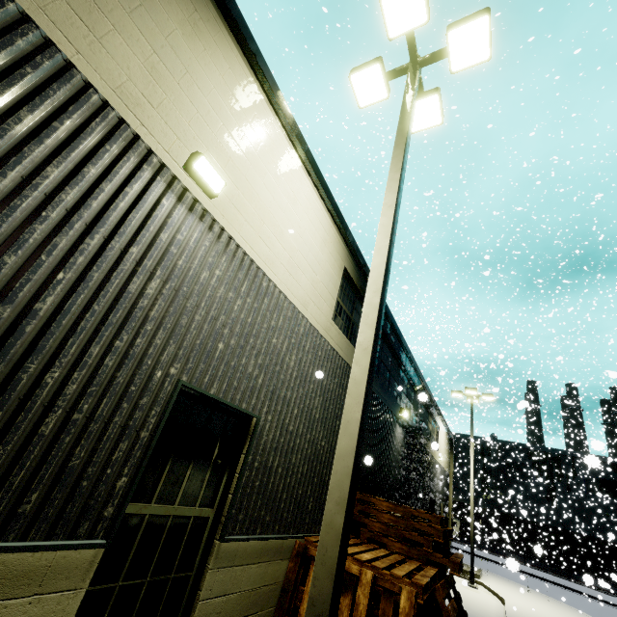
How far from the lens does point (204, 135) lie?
386 centimetres

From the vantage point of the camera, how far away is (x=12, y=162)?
228 cm

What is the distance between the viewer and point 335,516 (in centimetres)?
239

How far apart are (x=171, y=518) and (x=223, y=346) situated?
78.2 inches

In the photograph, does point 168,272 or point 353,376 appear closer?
point 353,376

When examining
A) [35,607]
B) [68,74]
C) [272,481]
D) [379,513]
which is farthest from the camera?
[379,513]

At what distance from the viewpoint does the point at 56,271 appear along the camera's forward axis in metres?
2.50

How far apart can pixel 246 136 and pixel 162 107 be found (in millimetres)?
1385

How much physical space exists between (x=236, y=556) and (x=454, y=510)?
61.0 metres

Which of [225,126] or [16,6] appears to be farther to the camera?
[225,126]

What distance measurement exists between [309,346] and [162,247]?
11.0ft

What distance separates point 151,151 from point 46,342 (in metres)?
2.12

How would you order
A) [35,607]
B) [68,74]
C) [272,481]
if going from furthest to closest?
[272,481] → [68,74] → [35,607]

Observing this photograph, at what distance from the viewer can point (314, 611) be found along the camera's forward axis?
2137mm

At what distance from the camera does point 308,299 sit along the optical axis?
5.90 m

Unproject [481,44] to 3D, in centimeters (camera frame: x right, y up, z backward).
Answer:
(294, 448, -525)

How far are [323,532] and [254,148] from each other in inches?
190

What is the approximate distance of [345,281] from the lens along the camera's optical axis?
25.6ft

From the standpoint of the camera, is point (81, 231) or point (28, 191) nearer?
point (28, 191)

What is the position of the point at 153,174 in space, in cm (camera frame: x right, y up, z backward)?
(-163, 141, -325)

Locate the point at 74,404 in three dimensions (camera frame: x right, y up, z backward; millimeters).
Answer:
(-1952, -801, -2576)

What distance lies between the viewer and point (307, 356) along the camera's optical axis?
5.81 meters

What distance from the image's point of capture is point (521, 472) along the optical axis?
49.7m
